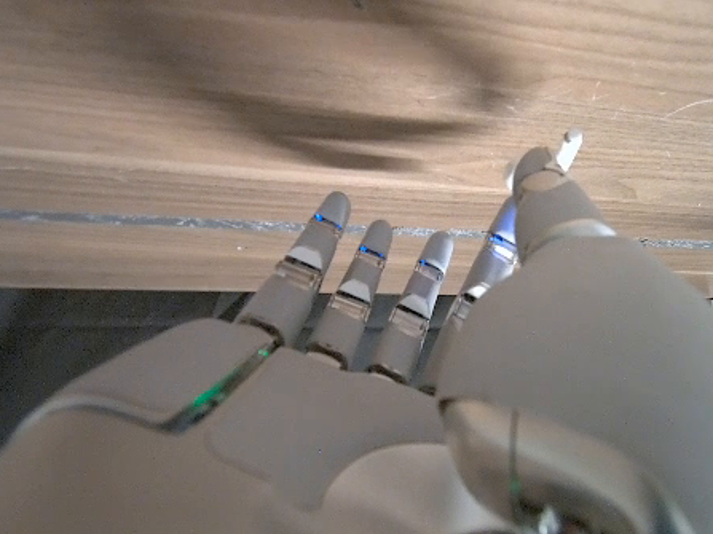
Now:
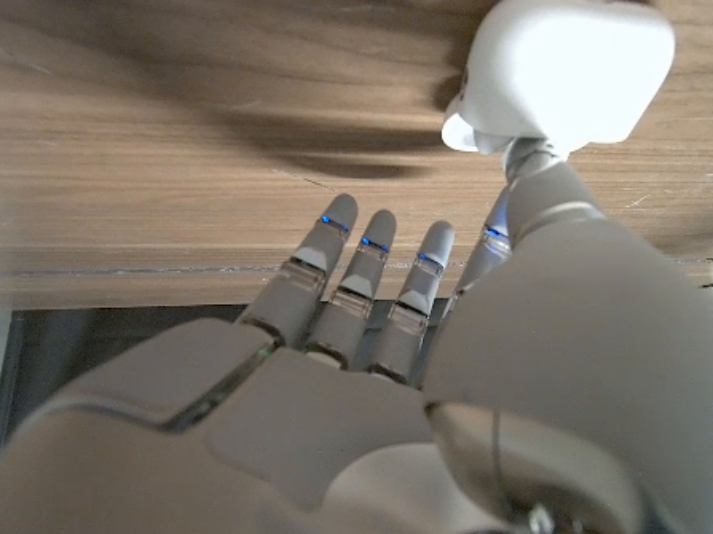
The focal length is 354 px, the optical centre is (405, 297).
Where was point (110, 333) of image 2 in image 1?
[44, 322]
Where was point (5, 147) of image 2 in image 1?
out of view
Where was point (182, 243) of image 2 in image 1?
[105, 152]
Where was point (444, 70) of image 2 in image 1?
out of view
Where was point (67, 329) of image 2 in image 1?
out of view
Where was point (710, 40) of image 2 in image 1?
out of view
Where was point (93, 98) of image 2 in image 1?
out of view
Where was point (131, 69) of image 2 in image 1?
out of view
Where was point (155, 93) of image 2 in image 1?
out of view
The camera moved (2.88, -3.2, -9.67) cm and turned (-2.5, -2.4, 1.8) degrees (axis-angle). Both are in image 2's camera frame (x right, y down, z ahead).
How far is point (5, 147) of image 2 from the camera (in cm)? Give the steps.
Match in image 1: out of view, so can't triangulate
Estimated depth ~ 15.0 cm
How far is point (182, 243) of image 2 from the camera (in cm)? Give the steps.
Match in image 1: (105, 152)
Lens distortion: small, but non-square pixels can throw off triangulation
Estimated depth ~ 28.2 cm
